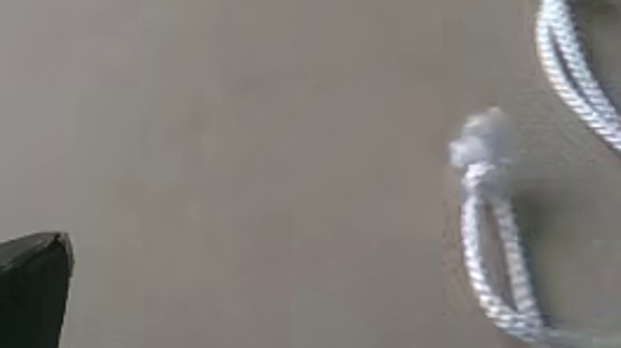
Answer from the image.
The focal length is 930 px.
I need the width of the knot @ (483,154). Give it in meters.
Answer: 0.010 m
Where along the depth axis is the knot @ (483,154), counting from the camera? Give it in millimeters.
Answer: 145 mm
